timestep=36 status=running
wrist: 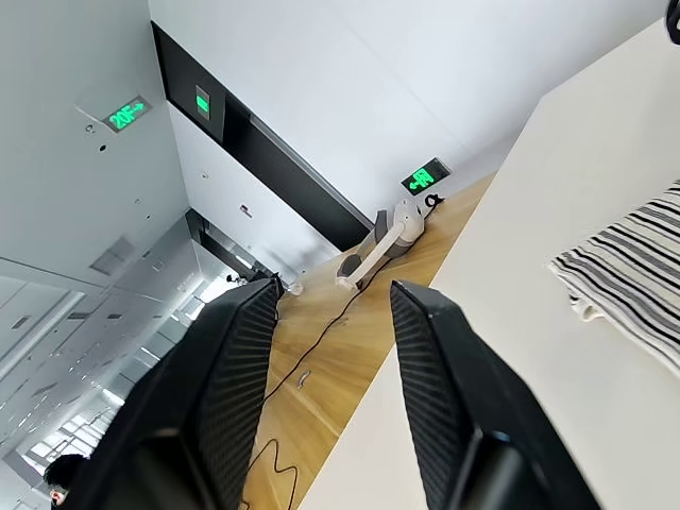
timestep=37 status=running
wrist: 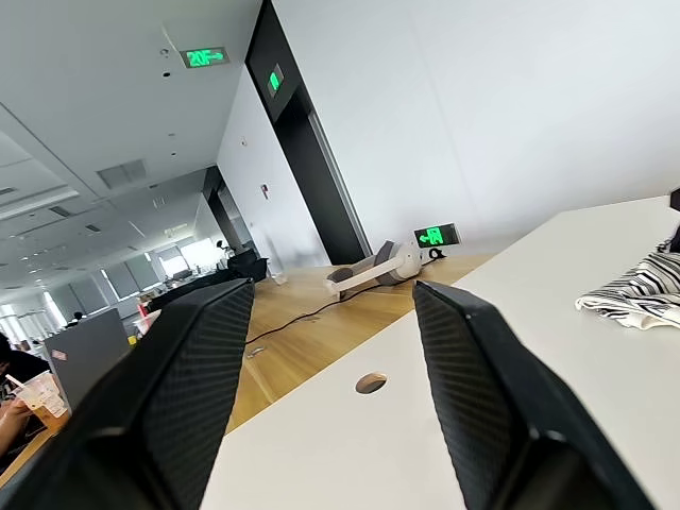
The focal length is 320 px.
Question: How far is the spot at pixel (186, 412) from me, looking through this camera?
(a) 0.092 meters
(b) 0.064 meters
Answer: (b) 0.064 meters

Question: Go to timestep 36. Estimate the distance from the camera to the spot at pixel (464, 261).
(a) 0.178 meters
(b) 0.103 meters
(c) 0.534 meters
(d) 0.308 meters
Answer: (c) 0.534 meters

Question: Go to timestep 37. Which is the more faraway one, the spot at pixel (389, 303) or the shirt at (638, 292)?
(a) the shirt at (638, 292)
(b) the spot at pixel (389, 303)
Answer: (b) the spot at pixel (389, 303)

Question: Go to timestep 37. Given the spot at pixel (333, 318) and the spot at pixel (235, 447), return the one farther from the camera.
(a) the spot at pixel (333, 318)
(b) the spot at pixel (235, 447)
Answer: (a) the spot at pixel (333, 318)

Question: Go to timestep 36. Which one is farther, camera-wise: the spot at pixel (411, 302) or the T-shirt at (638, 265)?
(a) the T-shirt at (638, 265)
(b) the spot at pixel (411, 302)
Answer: (a) the T-shirt at (638, 265)

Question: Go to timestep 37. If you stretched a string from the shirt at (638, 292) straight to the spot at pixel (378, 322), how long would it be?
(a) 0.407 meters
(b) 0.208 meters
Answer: (a) 0.407 meters

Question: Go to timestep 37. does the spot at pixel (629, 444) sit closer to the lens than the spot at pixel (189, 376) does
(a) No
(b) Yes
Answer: (a) No

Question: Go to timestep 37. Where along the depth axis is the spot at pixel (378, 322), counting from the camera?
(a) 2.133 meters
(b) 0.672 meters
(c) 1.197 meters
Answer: (b) 0.672 meters

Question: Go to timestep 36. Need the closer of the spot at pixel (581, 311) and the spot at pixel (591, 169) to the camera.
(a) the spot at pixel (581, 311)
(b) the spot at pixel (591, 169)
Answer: (a) the spot at pixel (581, 311)

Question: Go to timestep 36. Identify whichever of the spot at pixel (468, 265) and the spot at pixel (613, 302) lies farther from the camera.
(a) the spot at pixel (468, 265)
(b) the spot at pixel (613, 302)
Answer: (a) the spot at pixel (468, 265)

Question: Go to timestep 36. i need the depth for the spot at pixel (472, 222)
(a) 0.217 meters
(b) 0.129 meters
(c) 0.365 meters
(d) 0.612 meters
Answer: (d) 0.612 meters

